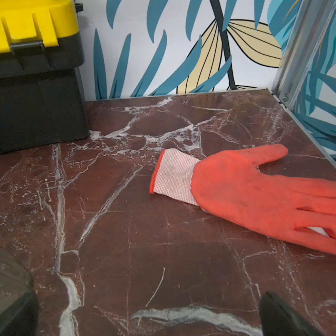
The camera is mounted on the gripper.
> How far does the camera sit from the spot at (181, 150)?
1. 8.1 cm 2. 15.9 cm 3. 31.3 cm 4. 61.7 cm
3.
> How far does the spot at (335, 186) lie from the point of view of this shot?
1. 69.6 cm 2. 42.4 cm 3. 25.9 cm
3.
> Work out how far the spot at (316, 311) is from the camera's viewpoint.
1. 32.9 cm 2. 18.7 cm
2.
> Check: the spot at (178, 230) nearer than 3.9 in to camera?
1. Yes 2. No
2.
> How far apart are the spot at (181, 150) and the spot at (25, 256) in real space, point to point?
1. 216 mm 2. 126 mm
1.
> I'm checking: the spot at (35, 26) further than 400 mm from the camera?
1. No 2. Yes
1.
